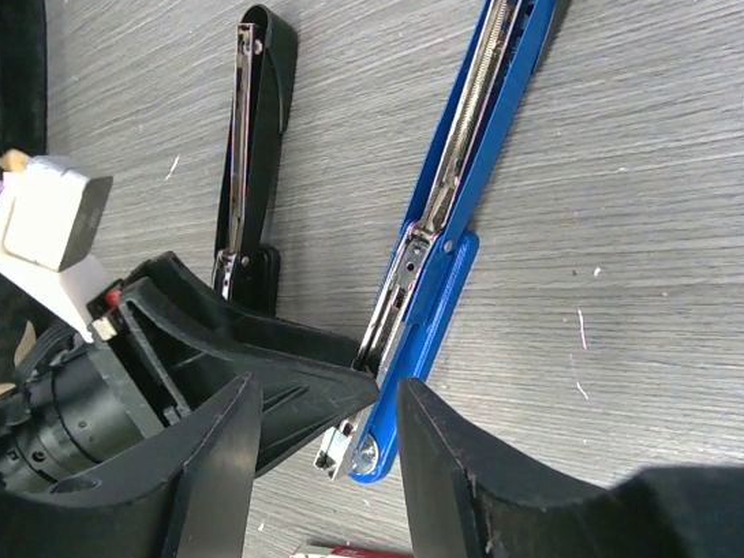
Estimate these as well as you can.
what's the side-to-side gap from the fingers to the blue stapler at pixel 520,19 Right 0.075 meters
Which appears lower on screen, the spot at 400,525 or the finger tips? The spot at 400,525
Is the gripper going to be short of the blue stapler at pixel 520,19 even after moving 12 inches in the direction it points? No
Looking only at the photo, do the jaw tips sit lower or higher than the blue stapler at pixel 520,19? Lower
